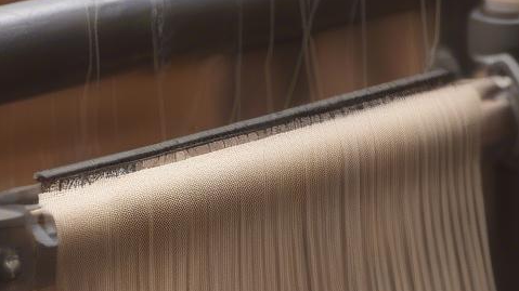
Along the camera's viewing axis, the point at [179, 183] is one hundred thirty-seven centimetres out.
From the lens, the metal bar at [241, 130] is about one hundred forty-three centimetres away.
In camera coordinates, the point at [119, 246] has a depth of one hundred thirty-six centimetres.
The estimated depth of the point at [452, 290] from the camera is one hundred fifty-seven centimetres.
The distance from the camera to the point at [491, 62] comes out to one hundred fifty-five centimetres.
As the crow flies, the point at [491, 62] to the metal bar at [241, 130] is eighteen centimetres.
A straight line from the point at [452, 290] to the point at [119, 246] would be twenty-six centimetres long.
